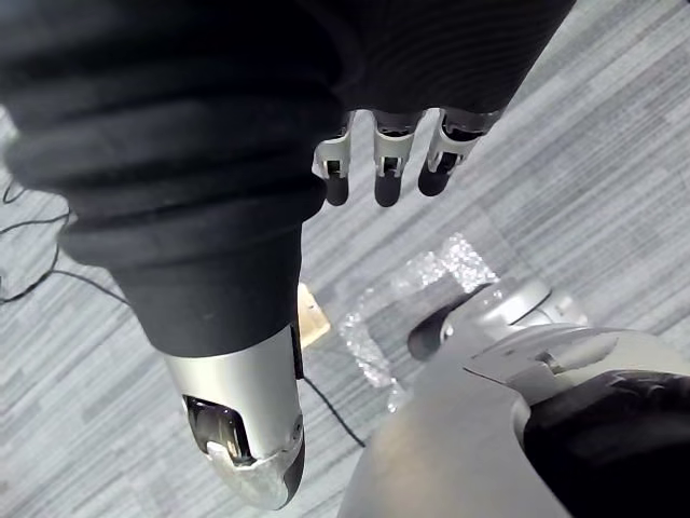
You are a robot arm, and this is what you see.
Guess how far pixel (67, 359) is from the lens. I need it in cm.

Pixel (67, 359) sits about 81.6 cm away.

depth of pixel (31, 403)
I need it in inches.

Estimated at 33.2 in.

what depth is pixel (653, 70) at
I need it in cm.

Pixel (653, 70) sits about 51.2 cm away.

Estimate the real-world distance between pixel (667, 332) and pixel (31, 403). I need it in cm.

136.1 cm or so.

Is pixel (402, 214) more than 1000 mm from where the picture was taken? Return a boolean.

false

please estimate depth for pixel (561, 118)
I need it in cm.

I'd estimate 54.9 cm.

